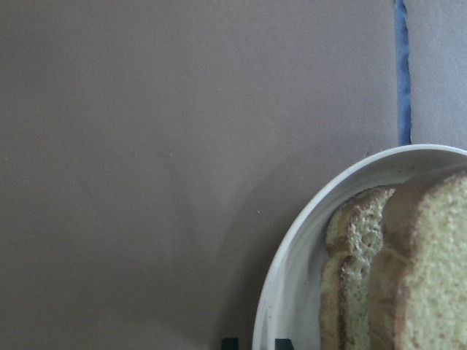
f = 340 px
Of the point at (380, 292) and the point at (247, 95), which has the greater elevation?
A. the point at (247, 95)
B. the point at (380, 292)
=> B
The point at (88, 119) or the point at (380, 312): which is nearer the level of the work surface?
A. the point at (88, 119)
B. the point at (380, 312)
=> A
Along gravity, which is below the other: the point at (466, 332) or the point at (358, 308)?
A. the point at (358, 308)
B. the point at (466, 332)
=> A
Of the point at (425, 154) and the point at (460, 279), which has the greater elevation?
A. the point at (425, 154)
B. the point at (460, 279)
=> B
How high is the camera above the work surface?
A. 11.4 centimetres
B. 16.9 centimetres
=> B
